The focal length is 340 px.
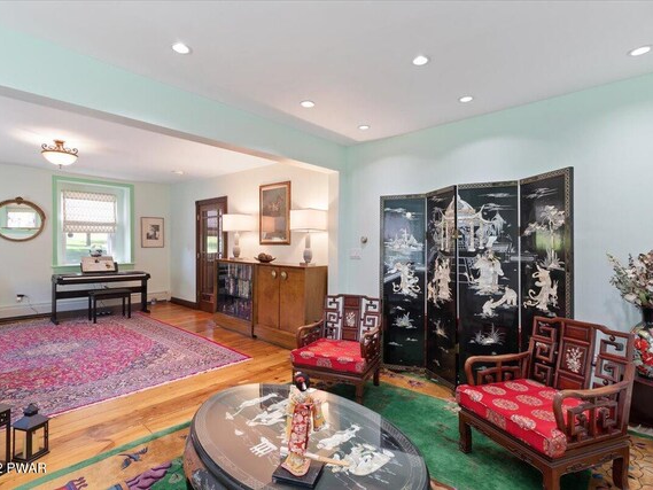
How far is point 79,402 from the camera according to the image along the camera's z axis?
2.93 meters

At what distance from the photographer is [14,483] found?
6.43 feet

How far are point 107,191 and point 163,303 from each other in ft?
8.51

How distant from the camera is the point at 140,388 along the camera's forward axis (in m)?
3.21

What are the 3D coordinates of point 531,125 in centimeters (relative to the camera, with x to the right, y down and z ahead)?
(185, -108, 304)

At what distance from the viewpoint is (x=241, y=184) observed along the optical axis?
600 cm

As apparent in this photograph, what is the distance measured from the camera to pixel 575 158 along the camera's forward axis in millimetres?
2809

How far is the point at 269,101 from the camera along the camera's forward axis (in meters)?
2.99

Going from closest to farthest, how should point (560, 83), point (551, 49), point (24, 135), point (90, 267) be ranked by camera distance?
point (551, 49) → point (560, 83) → point (24, 135) → point (90, 267)

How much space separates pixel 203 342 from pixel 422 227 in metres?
3.27

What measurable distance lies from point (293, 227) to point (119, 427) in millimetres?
2671

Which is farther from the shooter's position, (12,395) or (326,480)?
(12,395)

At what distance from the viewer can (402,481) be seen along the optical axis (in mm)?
1348

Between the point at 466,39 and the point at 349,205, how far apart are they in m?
2.47

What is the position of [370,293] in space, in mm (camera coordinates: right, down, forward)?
(532, 586, 4117)

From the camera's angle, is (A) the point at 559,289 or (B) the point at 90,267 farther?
(B) the point at 90,267

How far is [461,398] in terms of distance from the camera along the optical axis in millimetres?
2235

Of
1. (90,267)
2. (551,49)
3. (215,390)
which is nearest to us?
(551,49)

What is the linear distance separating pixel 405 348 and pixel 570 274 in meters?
1.77

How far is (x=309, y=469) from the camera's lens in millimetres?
1369

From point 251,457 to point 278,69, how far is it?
2410 millimetres

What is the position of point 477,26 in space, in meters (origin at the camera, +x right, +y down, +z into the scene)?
(0.88, -1.27, 1.96)

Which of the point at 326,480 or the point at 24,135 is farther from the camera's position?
the point at 24,135
